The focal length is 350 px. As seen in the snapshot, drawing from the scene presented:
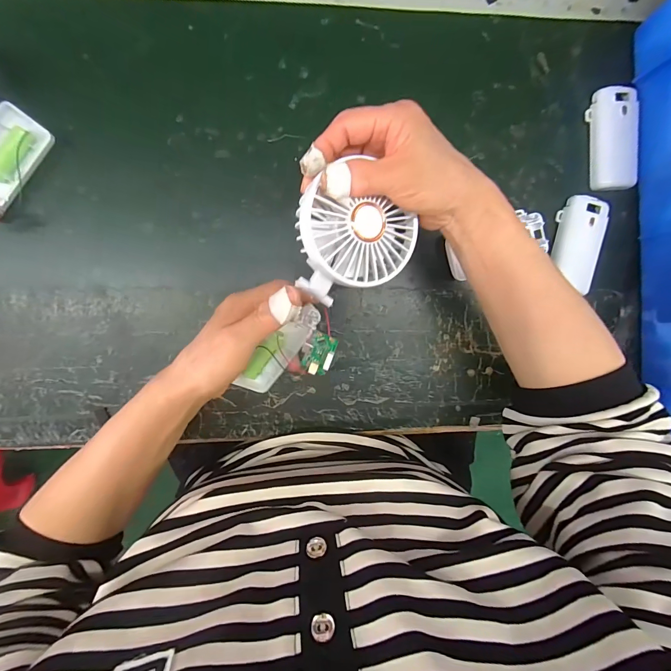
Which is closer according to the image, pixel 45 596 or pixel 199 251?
pixel 45 596

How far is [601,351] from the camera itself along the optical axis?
0.243 metres

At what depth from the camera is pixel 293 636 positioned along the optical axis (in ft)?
0.565

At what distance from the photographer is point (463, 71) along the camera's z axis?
334 mm

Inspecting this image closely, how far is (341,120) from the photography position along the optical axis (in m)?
0.230

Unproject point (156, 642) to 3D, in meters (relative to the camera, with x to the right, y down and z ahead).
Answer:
(-0.087, 0.150, 0.171)

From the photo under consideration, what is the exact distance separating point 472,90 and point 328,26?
14.6 cm

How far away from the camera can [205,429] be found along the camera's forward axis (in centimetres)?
33.4

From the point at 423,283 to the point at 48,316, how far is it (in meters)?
0.346

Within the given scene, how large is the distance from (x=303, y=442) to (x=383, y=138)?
25.4 centimetres

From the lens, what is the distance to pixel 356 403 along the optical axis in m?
0.346

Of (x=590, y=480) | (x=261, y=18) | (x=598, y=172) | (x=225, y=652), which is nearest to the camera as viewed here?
(x=225, y=652)

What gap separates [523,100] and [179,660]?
1.607 ft

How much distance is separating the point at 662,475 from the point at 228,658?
0.270m

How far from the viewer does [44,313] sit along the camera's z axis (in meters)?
0.316

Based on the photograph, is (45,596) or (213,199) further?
(213,199)

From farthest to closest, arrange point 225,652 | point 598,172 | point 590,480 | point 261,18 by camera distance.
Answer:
1. point 598,172
2. point 261,18
3. point 590,480
4. point 225,652

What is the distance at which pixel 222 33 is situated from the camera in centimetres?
30.8

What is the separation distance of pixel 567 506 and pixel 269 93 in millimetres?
407

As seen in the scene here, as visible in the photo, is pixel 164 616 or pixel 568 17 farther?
pixel 568 17

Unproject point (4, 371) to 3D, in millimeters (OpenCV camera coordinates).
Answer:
(-300, 33, 318)

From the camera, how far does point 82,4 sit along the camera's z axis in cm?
30.1

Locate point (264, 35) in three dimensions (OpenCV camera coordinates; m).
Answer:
(-0.063, -0.267, 0.312)
